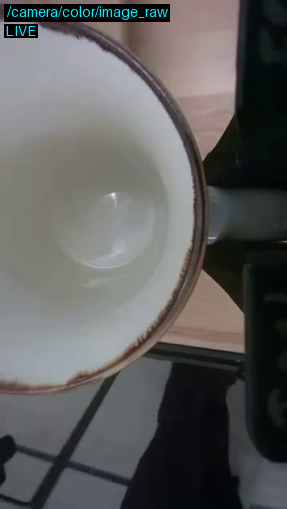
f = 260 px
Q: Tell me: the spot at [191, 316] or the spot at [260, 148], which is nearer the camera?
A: spot at [260, 148]
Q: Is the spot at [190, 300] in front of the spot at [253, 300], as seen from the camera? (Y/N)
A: N
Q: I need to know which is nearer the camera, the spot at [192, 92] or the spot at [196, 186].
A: spot at [196, 186]
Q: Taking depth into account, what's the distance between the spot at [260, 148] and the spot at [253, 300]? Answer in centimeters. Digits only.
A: 3.2
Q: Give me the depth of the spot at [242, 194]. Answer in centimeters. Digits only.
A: 7.3
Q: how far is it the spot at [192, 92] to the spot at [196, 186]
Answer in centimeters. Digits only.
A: 19.6
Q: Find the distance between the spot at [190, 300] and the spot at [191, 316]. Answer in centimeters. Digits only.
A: 1.7
